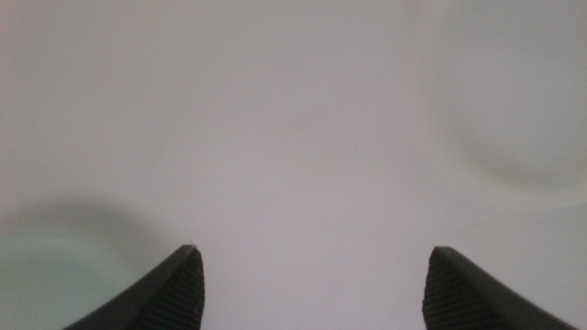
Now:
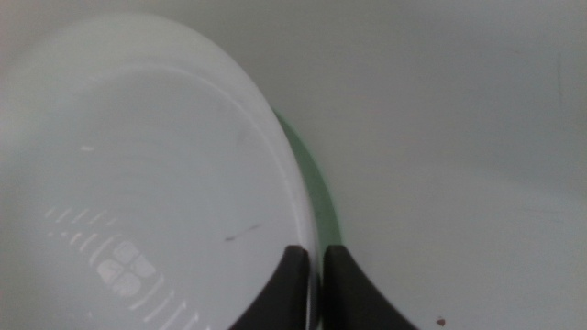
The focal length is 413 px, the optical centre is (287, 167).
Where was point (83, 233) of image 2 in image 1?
out of view
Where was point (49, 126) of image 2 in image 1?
out of view
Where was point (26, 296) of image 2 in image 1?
out of view
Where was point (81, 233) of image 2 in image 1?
out of view
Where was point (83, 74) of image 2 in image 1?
out of view
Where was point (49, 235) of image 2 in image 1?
out of view
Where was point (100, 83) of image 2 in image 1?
out of view
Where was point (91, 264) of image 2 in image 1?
out of view
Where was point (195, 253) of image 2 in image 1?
out of view
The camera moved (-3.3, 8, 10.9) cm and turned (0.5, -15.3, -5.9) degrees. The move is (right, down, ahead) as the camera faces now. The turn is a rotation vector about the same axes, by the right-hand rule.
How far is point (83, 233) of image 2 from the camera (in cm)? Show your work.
Same point in image 1: out of view, so can't triangulate
Estimated depth ≈ 18.1 cm
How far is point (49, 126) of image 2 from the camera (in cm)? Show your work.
Same point in image 1: out of view, so can't triangulate
Estimated depth ≈ 19.3 cm
